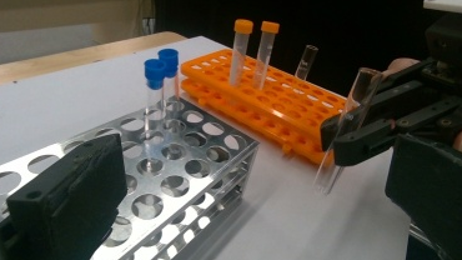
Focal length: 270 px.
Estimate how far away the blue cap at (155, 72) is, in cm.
20.7
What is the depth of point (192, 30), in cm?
148.2
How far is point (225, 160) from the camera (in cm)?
21.8
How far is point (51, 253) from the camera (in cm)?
5.9
